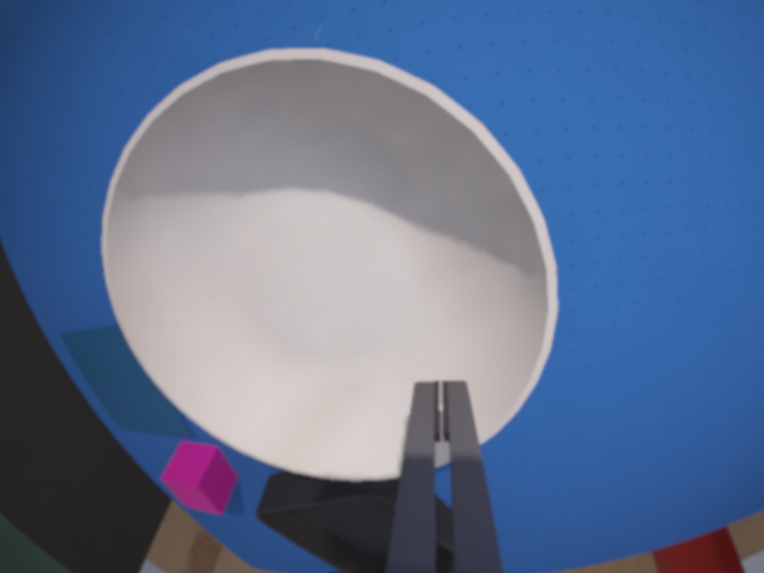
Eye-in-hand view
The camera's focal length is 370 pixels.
does the gripper need to shift left to line up with the tray @ (345, 524)
(A) Yes
(B) No
(A) Yes
Test item: indicate whether the tile @ (124, 382) is located left or right of the gripper.
(A) left
(B) right
(A) left
gripper pushed 40 millimetres where it points... still short of the spot at pixel (278, 92)?
(A) Yes
(B) No
(B) No
Should you shift left or right to be lined up with the bowl @ (325, 260)?
(A) right
(B) left
(B) left
What forward advance puts the fingertips level with the bowl @ (325, 260)?
(A) 30 millimetres
(B) 41 millimetres
(B) 41 millimetres
If the hand keeps moving straight where it points, how far until the fingertips are level with the tile @ (124, 382)?
(A) 26 millimetres
(B) 50 millimetres
(C) 13 millimetres
(B) 50 millimetres
In which direction and by how much should the end effector translate sideways to align with the block @ (199, 477)?
(A) left 164 millimetres
(B) right 164 millimetres
(A) left 164 millimetres
How far left or right should I steer the arm to line up with the spot at pixel (278, 92)?
(A) left 51 millimetres
(B) right 51 millimetres
(A) left 51 millimetres
